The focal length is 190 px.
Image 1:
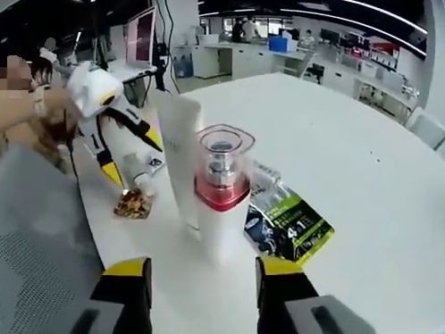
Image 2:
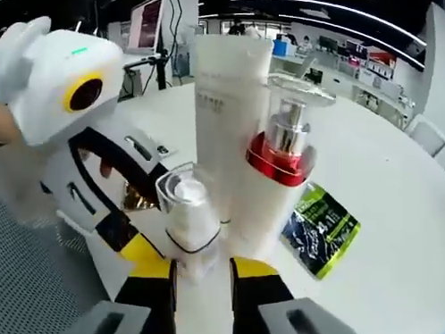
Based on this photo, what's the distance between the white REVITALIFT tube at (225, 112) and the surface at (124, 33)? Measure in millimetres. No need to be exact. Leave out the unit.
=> 5330
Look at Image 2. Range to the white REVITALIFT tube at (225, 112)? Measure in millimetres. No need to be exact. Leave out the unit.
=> 115
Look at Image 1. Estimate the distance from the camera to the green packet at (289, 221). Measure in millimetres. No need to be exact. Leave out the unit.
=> 251
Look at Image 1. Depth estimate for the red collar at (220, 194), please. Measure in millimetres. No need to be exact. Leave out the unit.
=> 133
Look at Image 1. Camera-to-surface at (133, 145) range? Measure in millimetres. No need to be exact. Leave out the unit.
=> 418
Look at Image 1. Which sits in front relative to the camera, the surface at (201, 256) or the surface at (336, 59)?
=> surface at (201, 256)
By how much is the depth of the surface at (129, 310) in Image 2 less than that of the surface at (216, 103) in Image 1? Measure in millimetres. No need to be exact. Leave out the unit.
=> 557
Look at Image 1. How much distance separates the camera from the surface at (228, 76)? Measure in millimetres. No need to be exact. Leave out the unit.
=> 3476
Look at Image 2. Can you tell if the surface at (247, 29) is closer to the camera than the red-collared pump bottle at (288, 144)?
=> No.
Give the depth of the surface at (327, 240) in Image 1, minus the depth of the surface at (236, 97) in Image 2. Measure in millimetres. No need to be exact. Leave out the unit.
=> 121
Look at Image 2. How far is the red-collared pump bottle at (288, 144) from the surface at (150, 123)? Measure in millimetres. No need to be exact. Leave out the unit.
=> 376
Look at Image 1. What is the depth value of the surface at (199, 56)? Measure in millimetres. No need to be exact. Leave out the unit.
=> 3154
